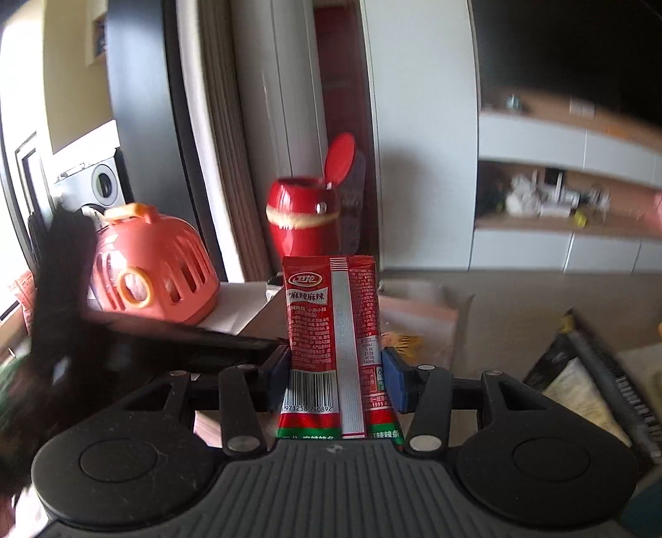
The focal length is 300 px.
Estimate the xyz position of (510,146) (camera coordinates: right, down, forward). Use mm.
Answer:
(774, -582, 1109)

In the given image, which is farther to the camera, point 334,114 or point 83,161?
point 334,114

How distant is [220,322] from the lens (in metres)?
0.416

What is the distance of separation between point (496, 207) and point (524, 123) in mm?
479

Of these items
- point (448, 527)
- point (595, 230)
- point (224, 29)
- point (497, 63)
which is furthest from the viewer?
point (595, 230)

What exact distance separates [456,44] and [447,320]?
1242 mm

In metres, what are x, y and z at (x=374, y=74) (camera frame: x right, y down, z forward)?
(0.167, -0.851, 1.075)

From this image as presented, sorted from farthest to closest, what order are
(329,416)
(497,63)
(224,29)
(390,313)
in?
(497,63), (224,29), (390,313), (329,416)

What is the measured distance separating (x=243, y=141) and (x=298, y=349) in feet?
3.862

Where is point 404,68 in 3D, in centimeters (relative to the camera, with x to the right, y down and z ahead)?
(29.0, -86.4, 102.9)

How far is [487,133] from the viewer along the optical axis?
1.104 metres

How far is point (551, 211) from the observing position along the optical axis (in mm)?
1350

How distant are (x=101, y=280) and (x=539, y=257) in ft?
5.639

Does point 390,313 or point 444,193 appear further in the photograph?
point 444,193

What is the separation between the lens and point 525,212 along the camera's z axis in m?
1.360

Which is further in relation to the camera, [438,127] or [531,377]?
[438,127]

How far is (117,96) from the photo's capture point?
2.717 feet

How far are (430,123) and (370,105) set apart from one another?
26.3 cm

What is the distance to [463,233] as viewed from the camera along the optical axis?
4.481ft

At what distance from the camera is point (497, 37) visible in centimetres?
90.6

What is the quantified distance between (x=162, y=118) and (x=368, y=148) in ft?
2.933

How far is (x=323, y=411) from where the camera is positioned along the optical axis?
119mm

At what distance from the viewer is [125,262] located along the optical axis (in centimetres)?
33.7
